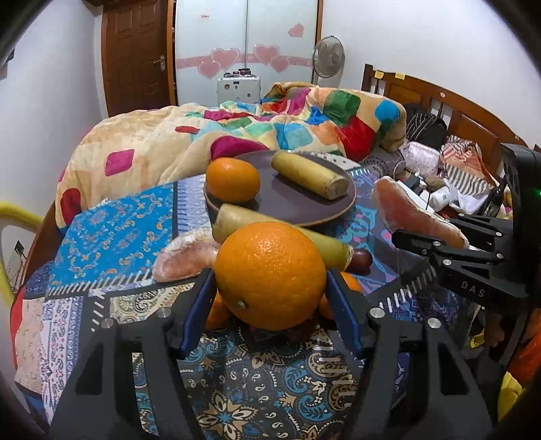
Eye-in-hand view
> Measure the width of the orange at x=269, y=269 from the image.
2.2 inches
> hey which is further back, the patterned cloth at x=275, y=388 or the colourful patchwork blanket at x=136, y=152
the colourful patchwork blanket
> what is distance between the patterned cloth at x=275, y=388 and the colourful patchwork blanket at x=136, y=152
22.8 inches
